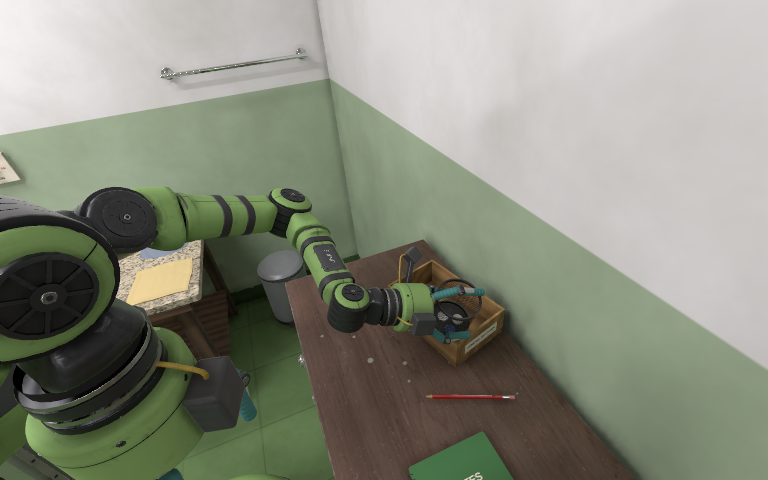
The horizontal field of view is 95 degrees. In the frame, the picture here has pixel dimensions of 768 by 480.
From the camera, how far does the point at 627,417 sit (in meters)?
0.56

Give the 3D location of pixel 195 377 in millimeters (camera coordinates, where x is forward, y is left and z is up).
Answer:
(220, 117, -85)

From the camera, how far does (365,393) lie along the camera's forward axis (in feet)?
2.39

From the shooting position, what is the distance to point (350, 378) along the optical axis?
2.489ft

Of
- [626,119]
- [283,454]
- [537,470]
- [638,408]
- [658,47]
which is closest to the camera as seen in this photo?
[658,47]

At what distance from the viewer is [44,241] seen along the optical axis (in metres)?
0.14

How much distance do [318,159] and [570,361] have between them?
160.8 centimetres

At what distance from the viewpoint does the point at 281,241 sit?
2.12m

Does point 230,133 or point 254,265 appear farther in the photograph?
point 254,265

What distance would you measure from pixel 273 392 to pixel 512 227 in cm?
149.6

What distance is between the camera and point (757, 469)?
405mm

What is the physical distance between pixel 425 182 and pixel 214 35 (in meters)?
1.17

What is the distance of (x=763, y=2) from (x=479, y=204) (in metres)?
0.52

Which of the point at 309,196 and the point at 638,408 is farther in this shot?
the point at 309,196

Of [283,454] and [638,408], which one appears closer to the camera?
[638,408]

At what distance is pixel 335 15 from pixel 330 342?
1234 mm

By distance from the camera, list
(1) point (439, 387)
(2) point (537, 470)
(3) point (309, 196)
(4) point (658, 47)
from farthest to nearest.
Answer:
(3) point (309, 196) → (1) point (439, 387) → (2) point (537, 470) → (4) point (658, 47)

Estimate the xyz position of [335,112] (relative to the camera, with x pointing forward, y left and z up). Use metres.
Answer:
(1.833, 0.251, 0.659)

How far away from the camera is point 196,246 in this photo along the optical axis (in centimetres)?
144.5

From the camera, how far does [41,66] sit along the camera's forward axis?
1342 millimetres

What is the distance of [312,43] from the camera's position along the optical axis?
1.64m

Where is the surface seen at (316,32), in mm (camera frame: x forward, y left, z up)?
(1621, 308, 948)

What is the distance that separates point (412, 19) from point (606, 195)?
62.5cm
